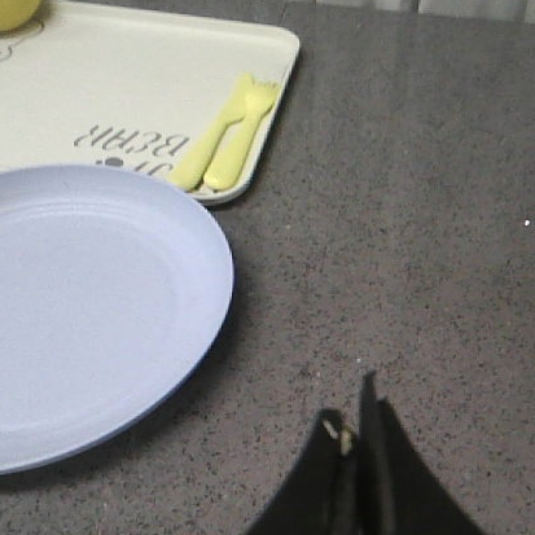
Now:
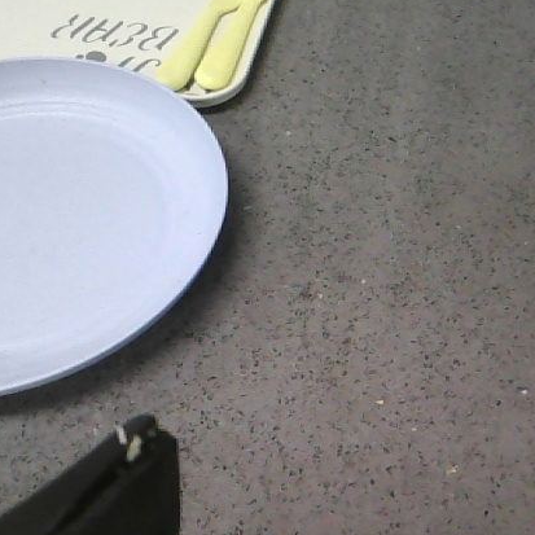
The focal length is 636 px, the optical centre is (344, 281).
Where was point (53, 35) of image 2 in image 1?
[76, 144]
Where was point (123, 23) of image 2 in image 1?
[139, 133]
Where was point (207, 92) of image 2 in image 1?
[215, 192]
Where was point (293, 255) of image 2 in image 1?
[293, 337]
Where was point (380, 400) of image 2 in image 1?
hidden
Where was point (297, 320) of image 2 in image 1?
[296, 397]
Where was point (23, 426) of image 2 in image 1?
[37, 502]
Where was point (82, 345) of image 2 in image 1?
[95, 423]
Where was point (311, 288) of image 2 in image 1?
[310, 367]
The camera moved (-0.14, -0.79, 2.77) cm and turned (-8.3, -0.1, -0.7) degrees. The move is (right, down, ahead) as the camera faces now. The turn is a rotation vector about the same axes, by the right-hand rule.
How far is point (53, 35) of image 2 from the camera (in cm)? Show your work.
Same point in image 1: (76, 144)
Lens distortion: small
With the camera's turn undone = (76, 144) rotated by (8.3, 0.1, 0.7) degrees = (68, 40)
Disparity in x = 68 − 53 = 15 px
Pixels from centre = 68 − 344 = -276 px
Depth = (focal length × move right − pixels from centre × move ahead) ÷ disparity = (636 × (-0.14) − (-276) × 2.77) ÷ 15 = (-89.04 − (-764.52)) ÷ 15 = 675.48 ÷ 15 = 45.0 cm
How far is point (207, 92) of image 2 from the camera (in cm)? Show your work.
Same point in image 1: (215, 192)
Lens distortion: small
With the camera's turn undone = (215, 192) rotated by (8.3, 0.1, 0.7) degrees = (214, 94)
Disparity in x = 214 − 207 = 7 px, too small to triangulate
Depth by eye ≈ 42.0 cm
